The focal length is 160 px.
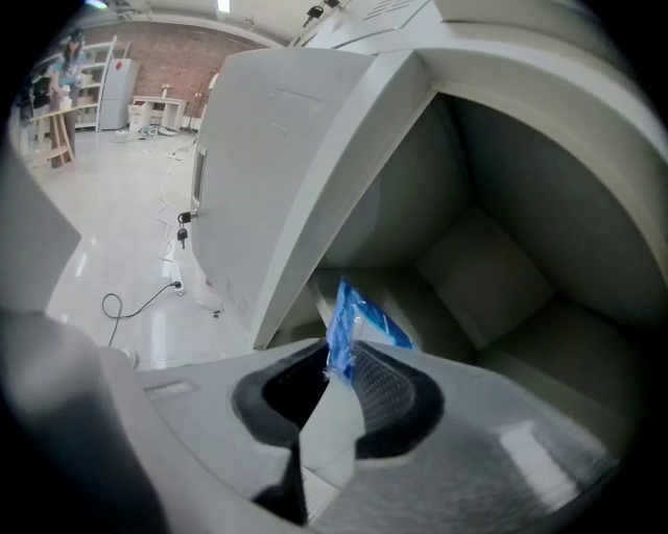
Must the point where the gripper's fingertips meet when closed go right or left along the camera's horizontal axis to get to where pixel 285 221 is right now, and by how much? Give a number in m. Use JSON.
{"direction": "left", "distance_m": 0.038}

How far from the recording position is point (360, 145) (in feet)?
0.245

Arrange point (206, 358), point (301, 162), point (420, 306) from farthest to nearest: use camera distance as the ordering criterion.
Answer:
point (206, 358) → point (420, 306) → point (301, 162)

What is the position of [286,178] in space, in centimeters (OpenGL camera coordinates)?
(-4.1, 6.9, -11.6)

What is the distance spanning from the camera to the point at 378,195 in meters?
0.173

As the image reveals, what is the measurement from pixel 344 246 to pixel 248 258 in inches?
4.97

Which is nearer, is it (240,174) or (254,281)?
(240,174)

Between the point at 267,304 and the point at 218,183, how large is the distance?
17.6 centimetres

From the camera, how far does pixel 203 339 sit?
1.816 feet

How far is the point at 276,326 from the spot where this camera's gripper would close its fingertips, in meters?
0.138

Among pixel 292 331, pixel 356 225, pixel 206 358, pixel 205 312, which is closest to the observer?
pixel 356 225

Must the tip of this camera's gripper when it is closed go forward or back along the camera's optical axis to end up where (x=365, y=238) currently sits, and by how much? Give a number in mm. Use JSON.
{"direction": "forward", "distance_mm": 115}

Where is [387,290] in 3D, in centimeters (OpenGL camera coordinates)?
(9.3, -4.9, -27.6)

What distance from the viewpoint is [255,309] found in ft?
0.729

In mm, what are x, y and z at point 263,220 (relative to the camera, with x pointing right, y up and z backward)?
(-73, 43, -146)

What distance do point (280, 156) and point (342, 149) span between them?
6.6 centimetres

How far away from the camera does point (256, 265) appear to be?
0.179 m

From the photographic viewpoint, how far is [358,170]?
8.5 cm

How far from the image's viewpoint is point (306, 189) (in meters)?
0.105

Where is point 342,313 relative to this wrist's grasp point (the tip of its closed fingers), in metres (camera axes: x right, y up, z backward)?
(0.012, 0.016, -0.008)

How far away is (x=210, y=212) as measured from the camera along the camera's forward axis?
0.674 feet

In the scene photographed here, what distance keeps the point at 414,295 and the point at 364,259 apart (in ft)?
0.513

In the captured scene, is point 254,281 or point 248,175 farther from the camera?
point 254,281

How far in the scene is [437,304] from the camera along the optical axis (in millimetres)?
358

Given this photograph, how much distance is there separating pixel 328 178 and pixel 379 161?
0.033m

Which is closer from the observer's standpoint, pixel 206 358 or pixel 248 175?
pixel 248 175

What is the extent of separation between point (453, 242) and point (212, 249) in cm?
55.8
